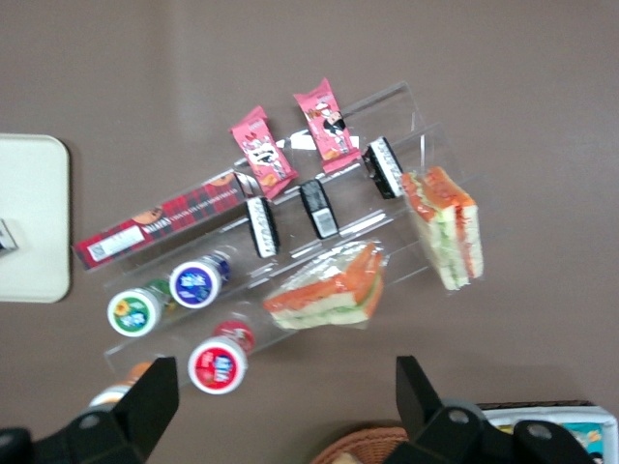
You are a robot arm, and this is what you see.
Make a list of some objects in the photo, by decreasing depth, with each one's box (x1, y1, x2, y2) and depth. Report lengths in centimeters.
- clear plastic display rack: [104, 83, 478, 377], 59.2 cm
- white tray: [0, 134, 71, 303], 58.7 cm
- brown wicker basket: [311, 427, 408, 464], 58.5 cm
- pink snack packet: [229, 106, 298, 199], 52.5 cm
- pink snack packet: [294, 78, 361, 173], 52.3 cm
- red plaid cookie box: [74, 171, 247, 270], 48.1 cm
- white plastic container: [107, 287, 167, 337], 43.0 cm
- white plastic container: [169, 252, 230, 309], 42.9 cm
- white plastic container: [188, 320, 254, 394], 37.3 cm
- wrapped sandwich: [263, 242, 386, 330], 35.2 cm
- wrapped sandwich: [402, 166, 484, 290], 34.6 cm

